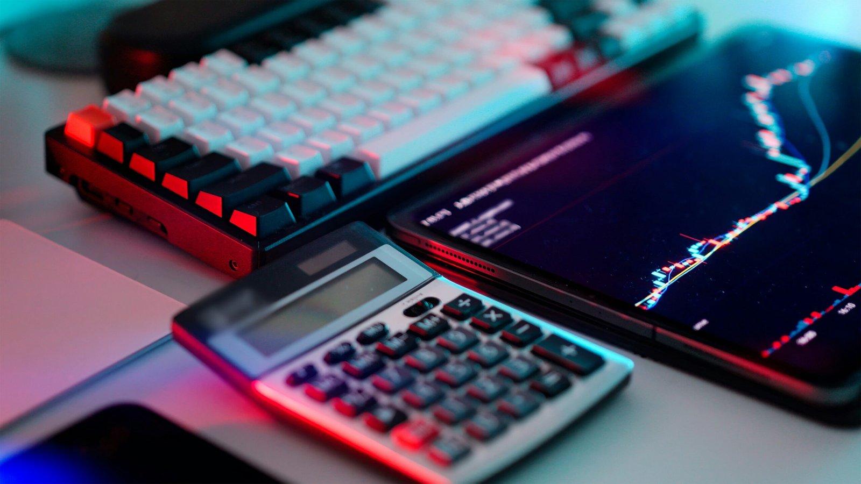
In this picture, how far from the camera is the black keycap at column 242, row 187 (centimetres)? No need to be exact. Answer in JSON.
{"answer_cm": 52}
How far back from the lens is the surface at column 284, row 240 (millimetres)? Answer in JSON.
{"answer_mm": 509}
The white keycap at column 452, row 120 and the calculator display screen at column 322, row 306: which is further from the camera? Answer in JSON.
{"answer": "white keycap"}
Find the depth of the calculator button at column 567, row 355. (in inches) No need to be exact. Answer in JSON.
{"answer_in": 18}
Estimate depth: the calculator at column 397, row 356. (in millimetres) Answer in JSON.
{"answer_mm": 450}
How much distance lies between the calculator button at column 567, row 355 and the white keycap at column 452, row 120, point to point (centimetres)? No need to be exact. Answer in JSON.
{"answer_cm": 16}
